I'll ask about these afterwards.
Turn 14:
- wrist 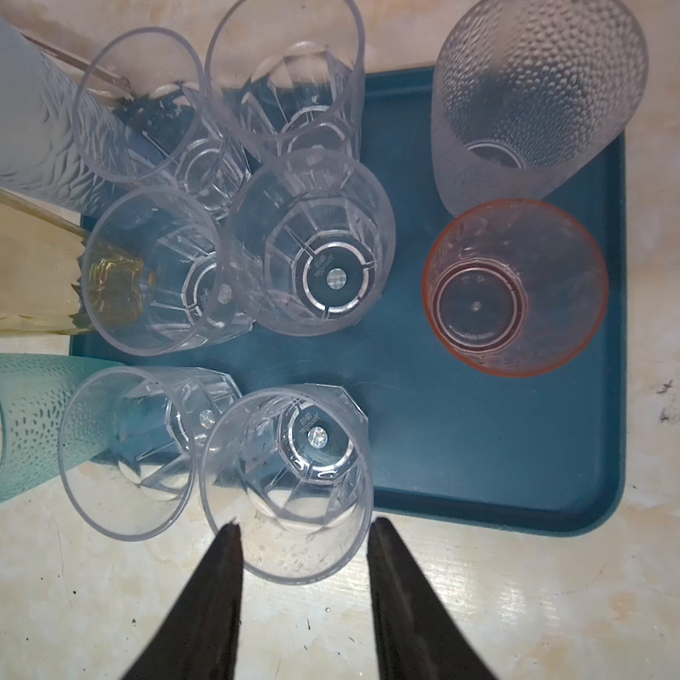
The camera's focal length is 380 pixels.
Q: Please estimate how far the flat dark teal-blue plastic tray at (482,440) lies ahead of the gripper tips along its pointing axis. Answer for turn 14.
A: 124 mm
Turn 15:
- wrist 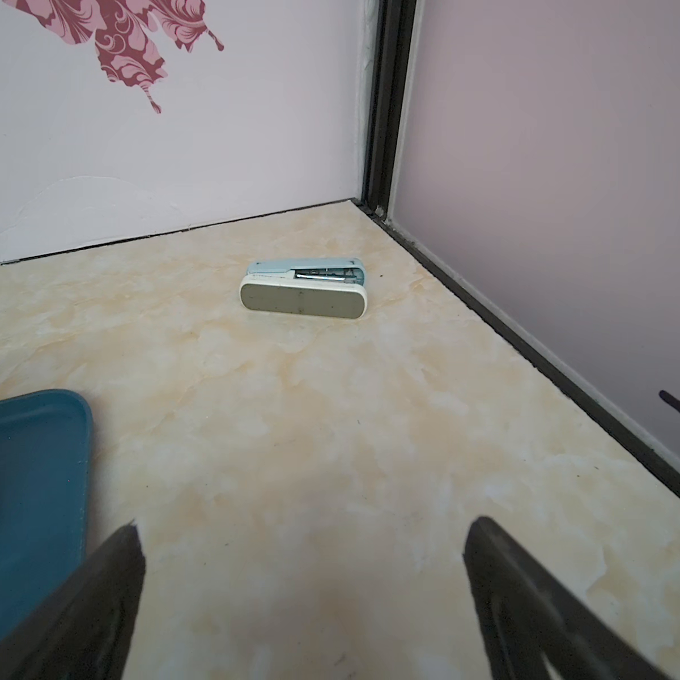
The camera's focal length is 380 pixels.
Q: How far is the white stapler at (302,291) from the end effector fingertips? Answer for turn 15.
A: 234 mm
